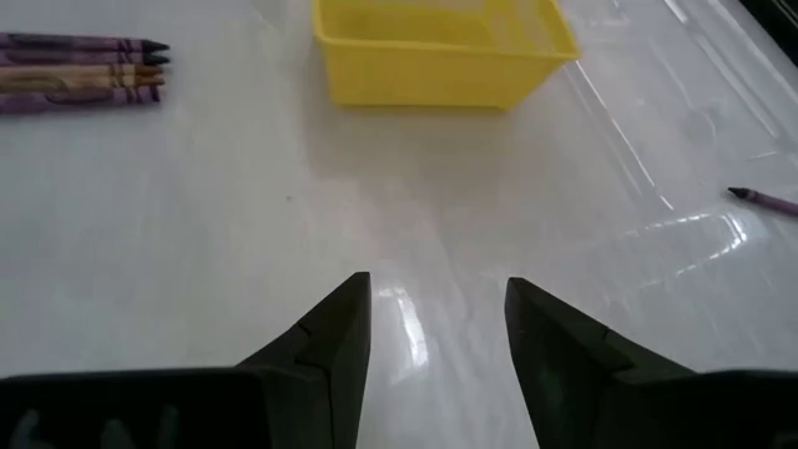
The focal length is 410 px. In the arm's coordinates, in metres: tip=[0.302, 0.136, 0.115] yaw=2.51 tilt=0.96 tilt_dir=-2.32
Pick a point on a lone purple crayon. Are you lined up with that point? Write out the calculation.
Lone purple crayon: pixel (764, 198)
Where the gripper would land, going straight down: (396, 378)
Offset right in the picture ≈ 0.275 m
Offset up in the picture ≈ 0.138 m
Picture right, in the arm's axes = (cos(yaw), sin(yaw)) = (cos(2.51), sin(2.51)) = (-0.807, 0.590)
Picture up, in the arm's axes = (-sin(yaw), cos(yaw)) = (-0.590, -0.807)
Move = offset right × picture right + offset up × picture up = 0.275 × (-0.807, 0.590) + 0.138 × (-0.590, -0.807) = (-0.303, 0.051) m
Target = tip + move = (0.302, 0.136) + (-0.303, 0.051) = (-0.001, 0.187) m
Distance to move = √((-0.303)² + 0.051²) = 0.307 m
Lined up (within 0.02 m)? 0.307 ≥ 0.02, so no
